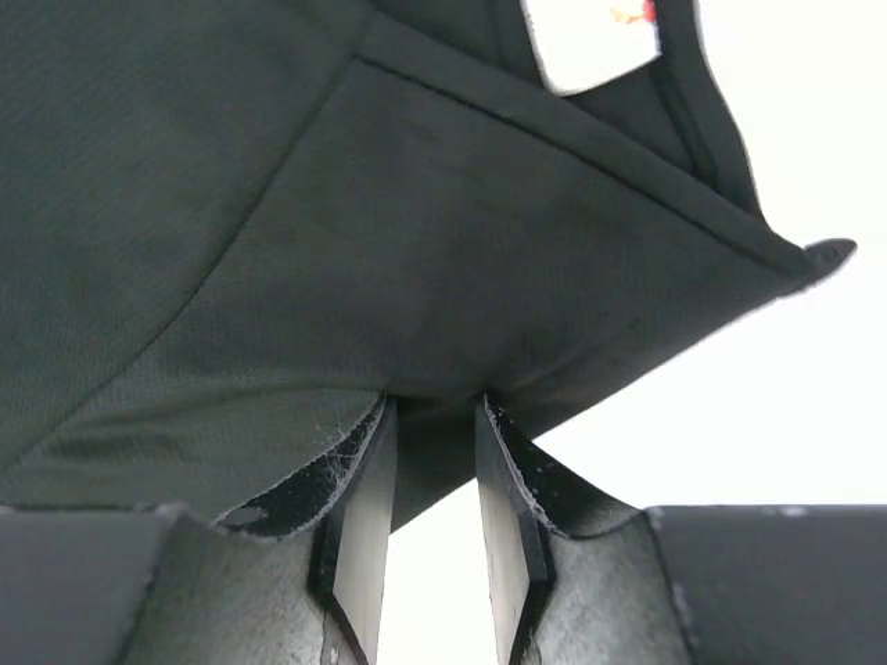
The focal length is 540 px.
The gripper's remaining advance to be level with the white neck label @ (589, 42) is 4.9 cm.
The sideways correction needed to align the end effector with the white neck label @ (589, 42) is 3.6 cm right.
